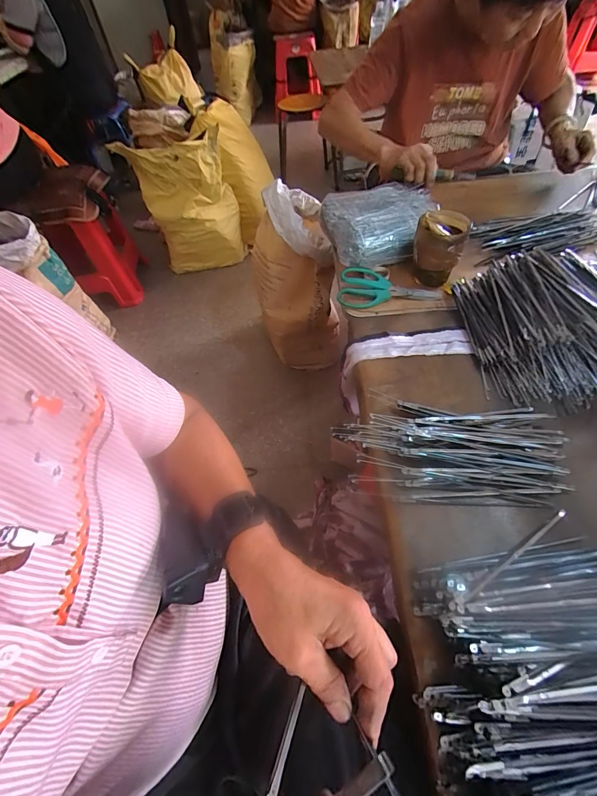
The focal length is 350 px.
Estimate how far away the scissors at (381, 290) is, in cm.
65.2
